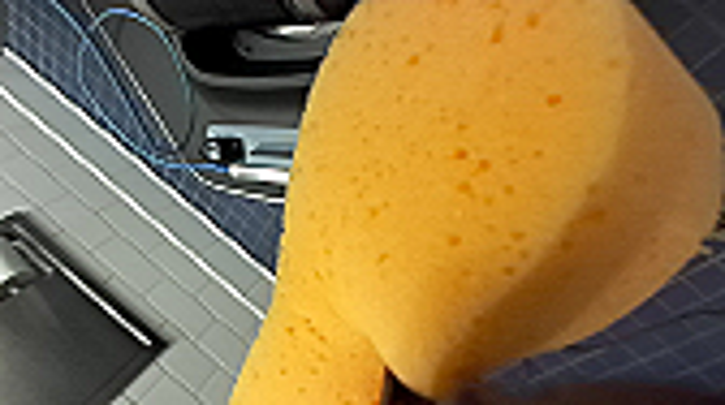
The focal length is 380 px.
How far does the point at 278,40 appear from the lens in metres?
0.41

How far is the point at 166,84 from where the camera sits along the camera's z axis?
0.45 metres

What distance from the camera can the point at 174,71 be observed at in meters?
0.43

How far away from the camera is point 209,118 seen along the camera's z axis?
44.0 centimetres

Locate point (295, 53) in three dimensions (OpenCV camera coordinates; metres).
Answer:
(-0.060, -0.163, 0.402)

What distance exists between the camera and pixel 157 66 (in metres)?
0.44

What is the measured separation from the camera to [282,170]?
38.6cm

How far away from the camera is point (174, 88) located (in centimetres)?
44.4

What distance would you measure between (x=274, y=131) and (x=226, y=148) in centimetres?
6.9

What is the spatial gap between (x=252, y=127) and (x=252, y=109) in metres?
0.02

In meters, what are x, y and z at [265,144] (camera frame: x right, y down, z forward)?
(-0.095, -0.068, 0.415)

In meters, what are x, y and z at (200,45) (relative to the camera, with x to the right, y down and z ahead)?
(-0.163, -0.173, 0.404)

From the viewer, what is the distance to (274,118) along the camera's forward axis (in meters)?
0.40

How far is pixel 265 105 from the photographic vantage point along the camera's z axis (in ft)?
1.29
